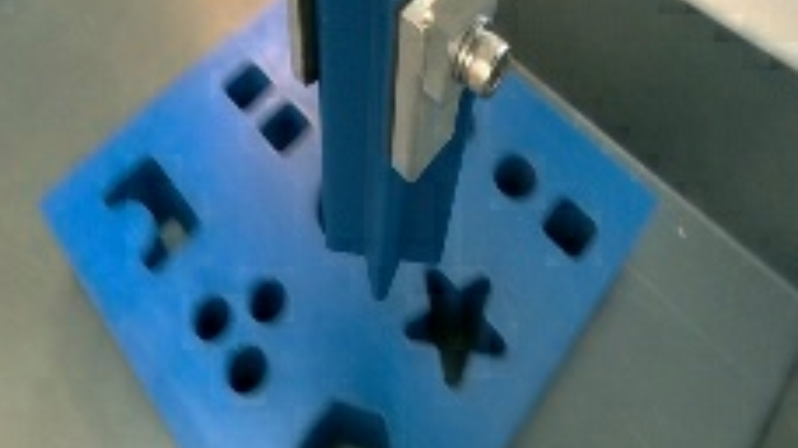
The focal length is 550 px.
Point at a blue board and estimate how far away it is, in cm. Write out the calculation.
Position in the image: (264, 351)
Edge pixels: (94, 151), (517, 432)
Size in the image = sqrt((517 - 94)^2 + (432 - 151)^2) = 508 px
True size: about 24.0 cm
Depth = focal length * true size / size in the image = 550 * 24.0 / 508 = 26.0 cm
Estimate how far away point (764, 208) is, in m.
0.305
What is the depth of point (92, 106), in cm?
38.1
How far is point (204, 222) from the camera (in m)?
0.279
